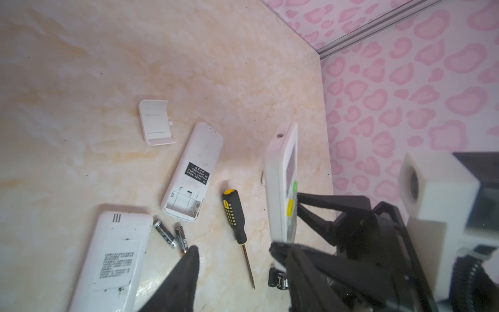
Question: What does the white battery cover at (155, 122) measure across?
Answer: 0.034m

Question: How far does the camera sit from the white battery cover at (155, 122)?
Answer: 0.233m

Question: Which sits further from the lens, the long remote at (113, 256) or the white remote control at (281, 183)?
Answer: the long remote

